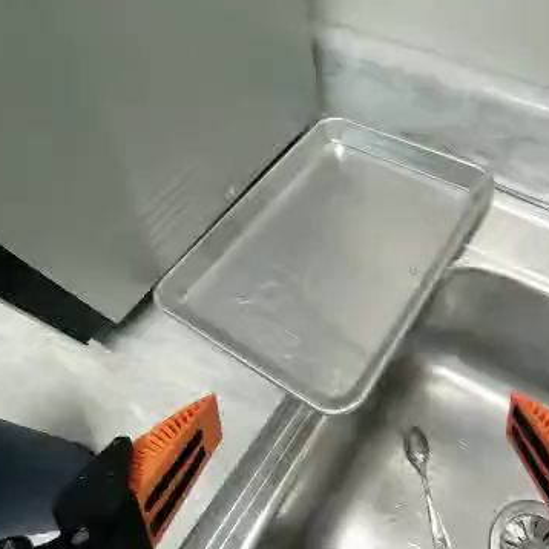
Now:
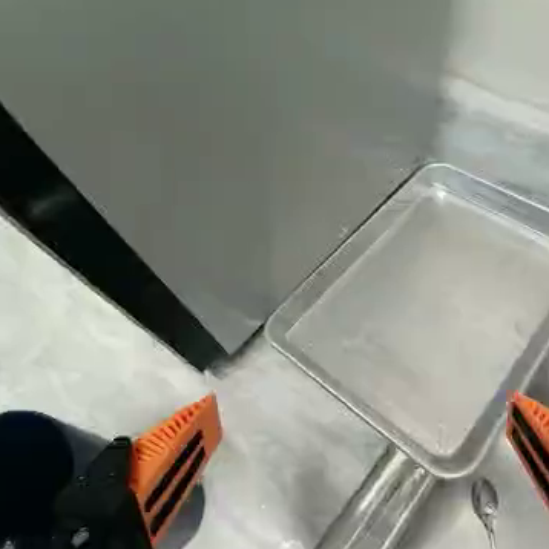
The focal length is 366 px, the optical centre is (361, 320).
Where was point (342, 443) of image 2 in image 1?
[241, 398]
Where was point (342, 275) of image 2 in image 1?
[238, 236]
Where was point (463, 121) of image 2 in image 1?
[349, 72]
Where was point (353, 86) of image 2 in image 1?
[191, 28]
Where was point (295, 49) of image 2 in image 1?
out of view
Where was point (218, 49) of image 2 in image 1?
out of view
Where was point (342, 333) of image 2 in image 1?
[239, 293]
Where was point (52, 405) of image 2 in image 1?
out of view
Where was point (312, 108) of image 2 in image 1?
[141, 50]
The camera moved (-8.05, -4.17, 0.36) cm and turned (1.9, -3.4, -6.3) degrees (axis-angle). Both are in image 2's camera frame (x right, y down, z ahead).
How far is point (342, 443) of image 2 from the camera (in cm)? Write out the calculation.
Match in image 1: (241, 398)
Lens distortion: small
With the camera's turn undone = (241, 398) rotated by (-1.9, 3.4, 6.3) degrees = (255, 397)
Parallax in x = 255 − 342 = -87 px
Pixels from centre = 255 − 361 = -106 px
Depth = (focal length × move right − pixels from centre × move ahead) / parallax = (366 × (-8.05) − (-106) × 0.36) / (-87) = (-2946.3 − (-38.16)) / (-87) = -2908.14 / (-87) = 33.4 cm
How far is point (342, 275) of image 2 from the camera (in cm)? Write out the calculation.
Match in image 1: (238, 236)
Lens distortion: small
With the camera's turn undone = (238, 236) rotated by (-1.9, 3.4, 6.3) degrees = (271, 239)
Parallax in x = 271 − 342 = -71 px
Pixels from centre = 271 − 361 = -90 px
Depth = (focal length × move right − pixels from centre × move ahead) / parallax = (366 × (-8.05) − (-90) × 0.36) / (-71) = (-2946.3 − (-32.4)) / (-71) = -2913.9 / (-71) = 41.0 cm
